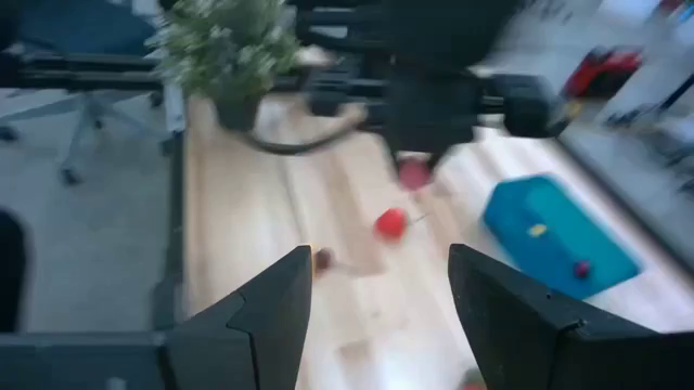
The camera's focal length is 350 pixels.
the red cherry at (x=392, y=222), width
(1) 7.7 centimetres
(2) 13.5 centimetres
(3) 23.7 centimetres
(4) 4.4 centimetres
(4)
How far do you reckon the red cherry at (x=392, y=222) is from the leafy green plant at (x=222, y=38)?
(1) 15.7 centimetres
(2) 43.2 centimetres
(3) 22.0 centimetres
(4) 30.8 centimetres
(4)
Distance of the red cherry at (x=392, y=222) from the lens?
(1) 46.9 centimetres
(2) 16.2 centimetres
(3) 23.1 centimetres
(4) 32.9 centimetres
(1)
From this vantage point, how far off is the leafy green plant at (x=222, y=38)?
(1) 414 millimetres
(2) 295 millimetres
(1)
